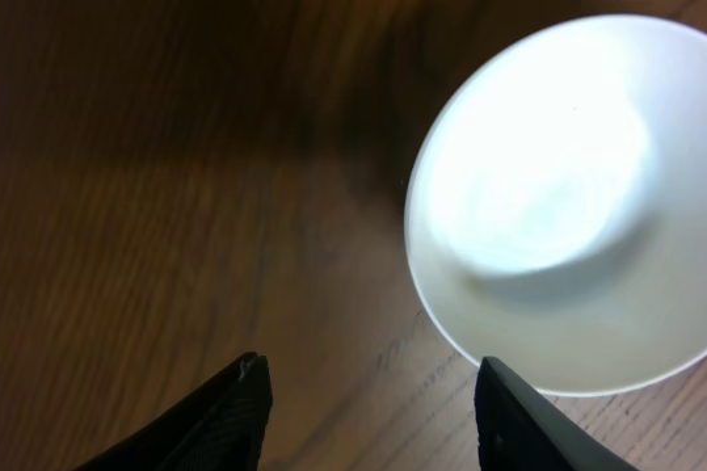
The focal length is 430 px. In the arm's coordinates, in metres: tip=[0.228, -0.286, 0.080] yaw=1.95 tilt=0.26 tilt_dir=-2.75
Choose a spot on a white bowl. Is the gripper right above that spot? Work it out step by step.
White bowl: at (594, 284)
Spot straight below the gripper: (369, 281)
Gap right in the image ≈ 0.092 m
Gap up in the image ≈ 0.002 m
Image right, in the arm's axes = (cos(yaw), sin(yaw)) = (cos(1.95), sin(1.95)) = (-0.370, 0.929)
Image up, in the arm's axes = (-sin(yaw), cos(yaw)) = (-0.929, -0.370)
Move = gap right · image right + gap up · image up = 0.092 · (-0.370, 0.929) + 0.002 · (-0.929, -0.370) = (-0.036, 0.085) m
New position = tip + move = (0.228, -0.286) + (-0.036, 0.085) = (0.192, -0.201) m
Length of the move = √((-0.036)² + 0.085²) = 0.092 m
Lined up (within 0.02 m)? 0.092 ≥ 0.02, so no
